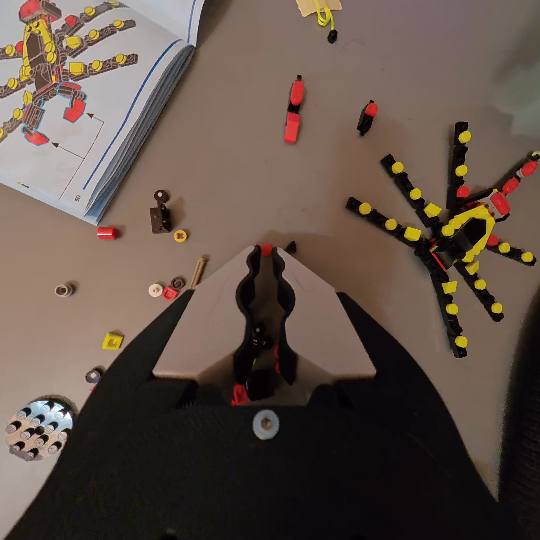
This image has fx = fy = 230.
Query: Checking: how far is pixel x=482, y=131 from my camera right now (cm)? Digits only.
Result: 19.2
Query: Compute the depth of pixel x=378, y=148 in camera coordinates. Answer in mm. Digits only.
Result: 175
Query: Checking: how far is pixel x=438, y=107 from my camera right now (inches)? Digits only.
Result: 7.3
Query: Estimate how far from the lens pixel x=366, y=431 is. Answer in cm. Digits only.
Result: 4.9
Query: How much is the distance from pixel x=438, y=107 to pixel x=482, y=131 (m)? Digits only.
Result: 0.046
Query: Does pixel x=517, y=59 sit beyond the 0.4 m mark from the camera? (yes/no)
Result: no
